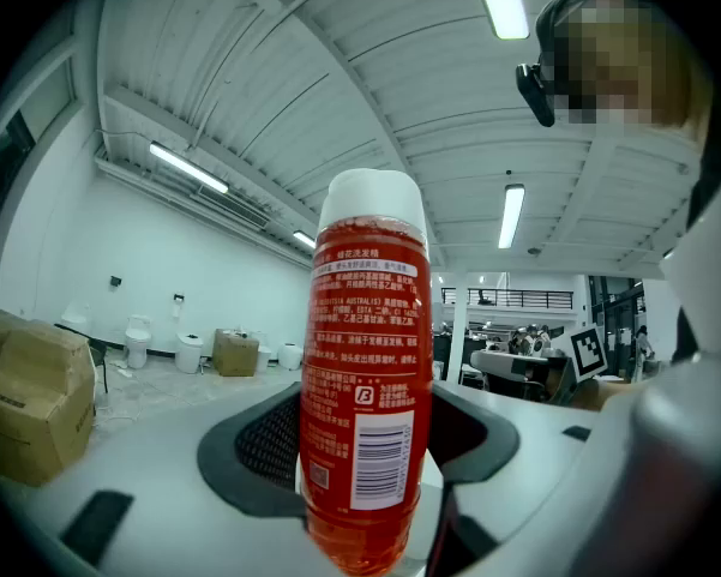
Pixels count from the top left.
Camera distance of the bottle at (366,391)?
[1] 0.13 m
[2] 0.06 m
2
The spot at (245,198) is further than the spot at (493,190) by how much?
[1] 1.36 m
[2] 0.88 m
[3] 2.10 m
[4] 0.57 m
2
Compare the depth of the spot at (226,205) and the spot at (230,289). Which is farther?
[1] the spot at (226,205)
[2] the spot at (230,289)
2
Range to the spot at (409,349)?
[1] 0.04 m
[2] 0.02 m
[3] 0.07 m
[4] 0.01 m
3
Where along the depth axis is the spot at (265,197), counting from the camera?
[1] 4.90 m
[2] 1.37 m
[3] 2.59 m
3
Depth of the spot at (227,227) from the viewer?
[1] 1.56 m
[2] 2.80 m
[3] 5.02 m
2
